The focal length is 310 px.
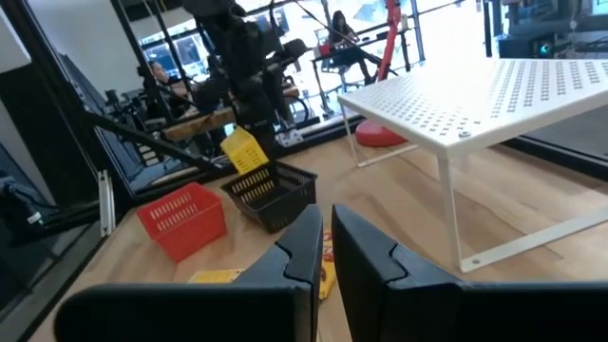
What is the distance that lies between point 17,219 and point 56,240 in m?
0.11

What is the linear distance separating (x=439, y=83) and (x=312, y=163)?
314mm

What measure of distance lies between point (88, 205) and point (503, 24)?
3991mm

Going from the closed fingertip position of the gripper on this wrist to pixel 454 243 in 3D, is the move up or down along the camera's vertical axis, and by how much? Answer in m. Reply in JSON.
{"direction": "down", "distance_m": 0.050}

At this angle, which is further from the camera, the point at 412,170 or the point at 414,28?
the point at 414,28

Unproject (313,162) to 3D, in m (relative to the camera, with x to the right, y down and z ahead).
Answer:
(0.021, -0.014, 0.659)

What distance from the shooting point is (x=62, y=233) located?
2.379ft

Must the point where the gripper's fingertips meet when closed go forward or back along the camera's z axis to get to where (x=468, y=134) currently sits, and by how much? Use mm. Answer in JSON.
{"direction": "forward", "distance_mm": 134}

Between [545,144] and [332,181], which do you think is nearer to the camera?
[545,144]

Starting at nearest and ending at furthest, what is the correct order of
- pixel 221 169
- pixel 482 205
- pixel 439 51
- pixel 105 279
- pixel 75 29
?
pixel 482 205 < pixel 105 279 < pixel 221 169 < pixel 75 29 < pixel 439 51

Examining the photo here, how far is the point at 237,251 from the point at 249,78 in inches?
9.85

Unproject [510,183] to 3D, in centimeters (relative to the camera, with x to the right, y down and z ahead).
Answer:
(26.8, 1.9, 39.6)

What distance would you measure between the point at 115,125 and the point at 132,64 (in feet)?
10.61

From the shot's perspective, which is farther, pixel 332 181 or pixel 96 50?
pixel 96 50

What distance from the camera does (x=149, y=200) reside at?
2.402 ft

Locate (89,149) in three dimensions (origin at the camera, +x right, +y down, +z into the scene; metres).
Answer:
(-0.462, -0.043, 0.664)

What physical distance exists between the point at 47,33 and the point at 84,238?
427mm

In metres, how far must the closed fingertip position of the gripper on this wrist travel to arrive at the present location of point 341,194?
0.40

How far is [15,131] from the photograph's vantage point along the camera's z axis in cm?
327.8

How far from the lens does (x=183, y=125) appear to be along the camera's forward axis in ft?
5.56

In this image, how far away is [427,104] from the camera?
1.121ft

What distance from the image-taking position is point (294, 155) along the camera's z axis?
2.420 ft

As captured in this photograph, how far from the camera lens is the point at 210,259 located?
0.44m

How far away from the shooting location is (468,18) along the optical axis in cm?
349.3

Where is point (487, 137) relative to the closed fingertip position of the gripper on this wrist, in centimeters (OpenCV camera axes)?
(13.4, -4.4, 13.1)

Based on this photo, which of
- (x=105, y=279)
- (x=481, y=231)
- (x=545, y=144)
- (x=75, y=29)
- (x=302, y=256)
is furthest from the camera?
(x=75, y=29)

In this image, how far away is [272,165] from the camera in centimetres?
57.6
